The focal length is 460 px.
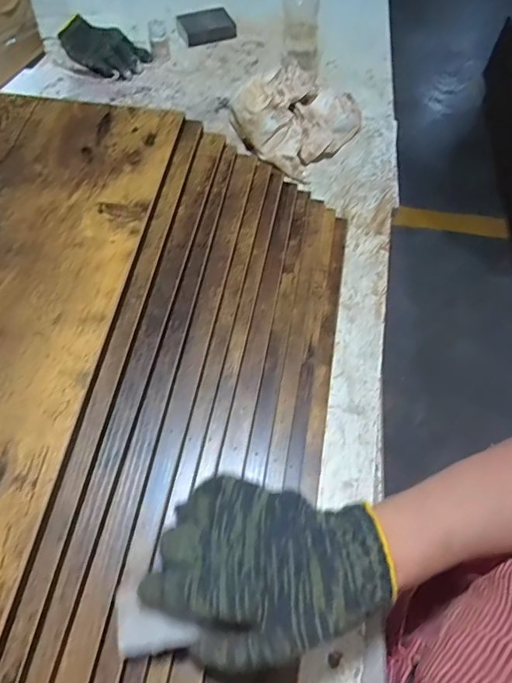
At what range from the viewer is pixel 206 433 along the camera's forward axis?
1.265 feet

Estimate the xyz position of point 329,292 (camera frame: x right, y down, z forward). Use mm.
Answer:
(86, -58, 545)

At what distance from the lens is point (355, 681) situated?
37.0 cm

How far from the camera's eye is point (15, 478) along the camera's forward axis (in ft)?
0.975

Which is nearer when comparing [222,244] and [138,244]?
[138,244]

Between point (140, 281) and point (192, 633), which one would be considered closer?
point (192, 633)

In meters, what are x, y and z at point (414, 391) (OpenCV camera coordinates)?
(0.467, 0.147, 1.362)

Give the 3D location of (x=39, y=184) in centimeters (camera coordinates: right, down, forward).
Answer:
(-20.5, -14.9, 43.8)

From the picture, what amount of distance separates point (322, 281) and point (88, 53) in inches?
25.40

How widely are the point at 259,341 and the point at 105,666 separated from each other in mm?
281

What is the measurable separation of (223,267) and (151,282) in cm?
8.1

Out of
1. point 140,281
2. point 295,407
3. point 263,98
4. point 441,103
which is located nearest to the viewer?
point 140,281

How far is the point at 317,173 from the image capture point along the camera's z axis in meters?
0.670

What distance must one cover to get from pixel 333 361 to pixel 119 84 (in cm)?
63.4

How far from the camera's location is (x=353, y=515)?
300 mm

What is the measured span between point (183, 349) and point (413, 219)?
1.667 m

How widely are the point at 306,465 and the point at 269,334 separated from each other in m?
0.132

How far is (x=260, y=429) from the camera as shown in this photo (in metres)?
0.420

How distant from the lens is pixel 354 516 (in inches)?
11.77

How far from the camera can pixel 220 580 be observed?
0.260 m

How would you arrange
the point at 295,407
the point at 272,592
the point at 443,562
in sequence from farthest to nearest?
the point at 295,407 → the point at 443,562 → the point at 272,592

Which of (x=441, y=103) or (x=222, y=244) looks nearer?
(x=222, y=244)

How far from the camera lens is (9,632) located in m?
0.260
